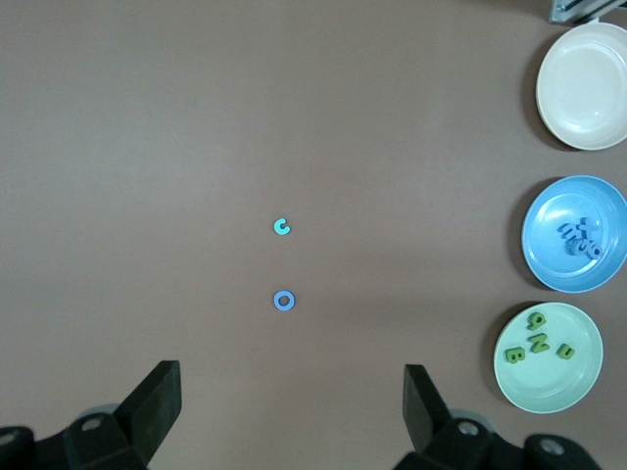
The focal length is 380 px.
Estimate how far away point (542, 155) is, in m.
0.63
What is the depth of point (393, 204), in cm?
62.0
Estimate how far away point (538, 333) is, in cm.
65.7
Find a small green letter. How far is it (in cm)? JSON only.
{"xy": [514, 354], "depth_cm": 65.2}
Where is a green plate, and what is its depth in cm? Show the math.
Position in the image: (545, 382)
Edges: (548, 303), (548, 412)
Apparent span = 412 − 303 = 109 px
Actual span ≈ 19.5 cm
Depth = focal length × actual span ÷ apparent span = 380 × 19.5 ÷ 109 = 68.0 cm
